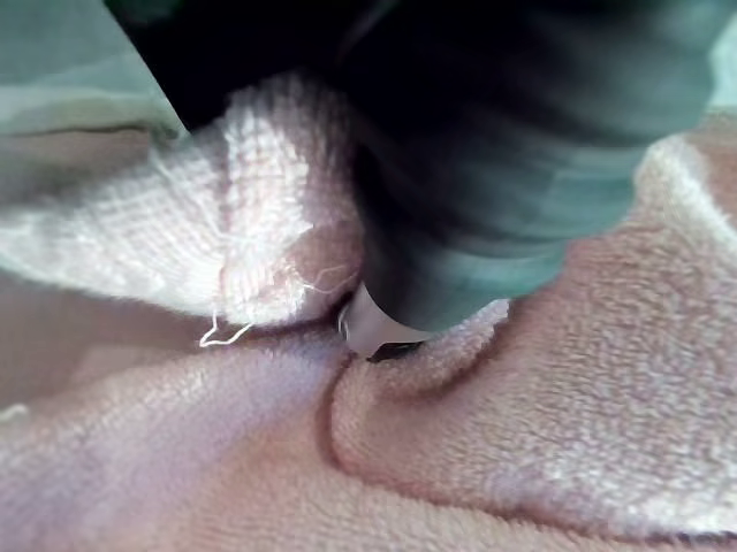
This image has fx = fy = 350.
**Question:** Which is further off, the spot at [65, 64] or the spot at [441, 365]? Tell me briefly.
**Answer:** Probably the spot at [65, 64].

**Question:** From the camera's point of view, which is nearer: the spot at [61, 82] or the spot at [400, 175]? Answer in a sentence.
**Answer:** The spot at [400, 175] is nearer the lens.

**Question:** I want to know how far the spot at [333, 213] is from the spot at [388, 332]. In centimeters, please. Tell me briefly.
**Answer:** Estimated: 2.8 centimetres.

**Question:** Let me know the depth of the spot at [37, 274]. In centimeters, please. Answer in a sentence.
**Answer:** It's 7.8 centimetres away.

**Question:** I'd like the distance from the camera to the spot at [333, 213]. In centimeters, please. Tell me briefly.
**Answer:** Looks like 7.1 centimetres.

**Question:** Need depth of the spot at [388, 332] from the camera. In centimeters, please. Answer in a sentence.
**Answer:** I'd say 7.2 centimetres.

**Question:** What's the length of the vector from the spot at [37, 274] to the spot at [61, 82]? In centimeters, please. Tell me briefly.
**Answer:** Best guess: 9.5 centimetres.

